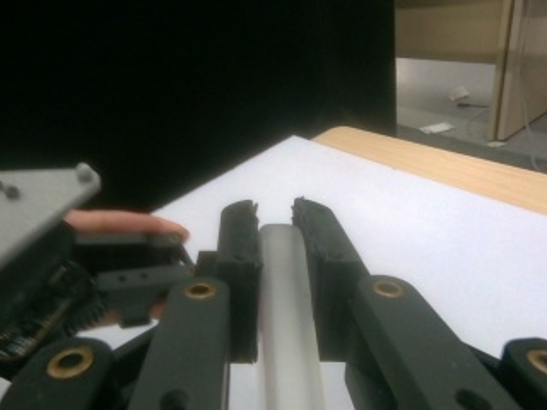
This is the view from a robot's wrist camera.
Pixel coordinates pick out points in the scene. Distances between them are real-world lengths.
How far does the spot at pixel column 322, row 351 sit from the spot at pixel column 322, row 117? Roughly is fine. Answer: Around 150 centimeters
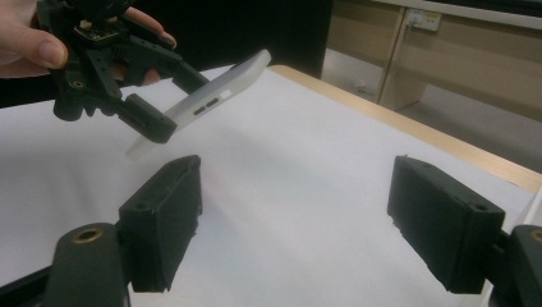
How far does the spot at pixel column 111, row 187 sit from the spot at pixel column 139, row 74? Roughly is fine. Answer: Around 13 centimeters
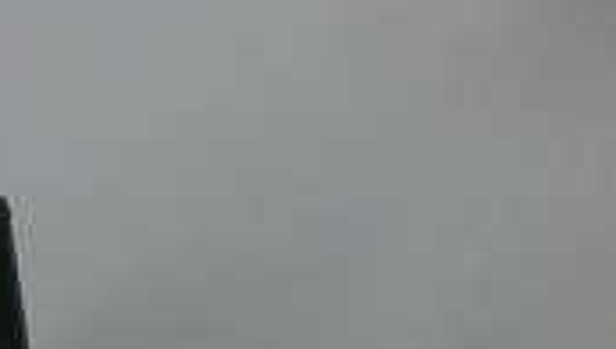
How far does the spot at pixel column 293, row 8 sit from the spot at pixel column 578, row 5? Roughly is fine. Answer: Around 12 centimeters
